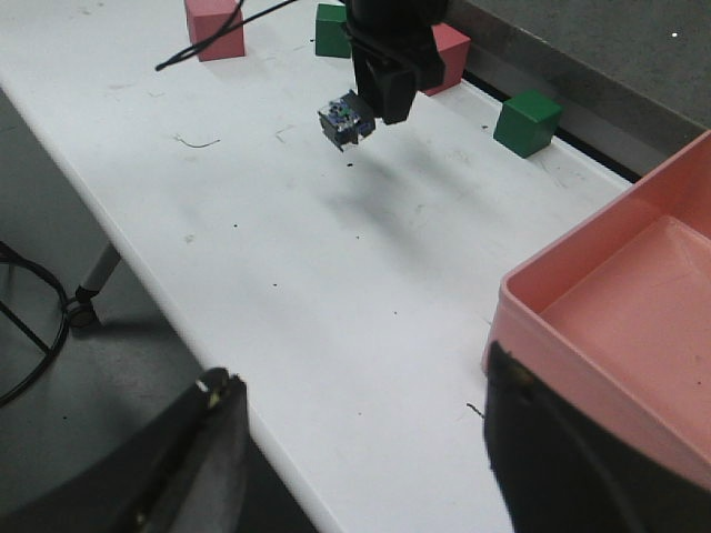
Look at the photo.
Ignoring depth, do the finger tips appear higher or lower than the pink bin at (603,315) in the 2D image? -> lower
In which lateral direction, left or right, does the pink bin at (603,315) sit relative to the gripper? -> right
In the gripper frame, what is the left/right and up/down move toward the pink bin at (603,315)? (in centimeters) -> 21.4 centimeters to the right and 14.8 centimeters down
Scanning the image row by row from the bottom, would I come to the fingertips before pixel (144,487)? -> no
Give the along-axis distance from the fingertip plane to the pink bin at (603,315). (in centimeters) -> 33.4 centimeters
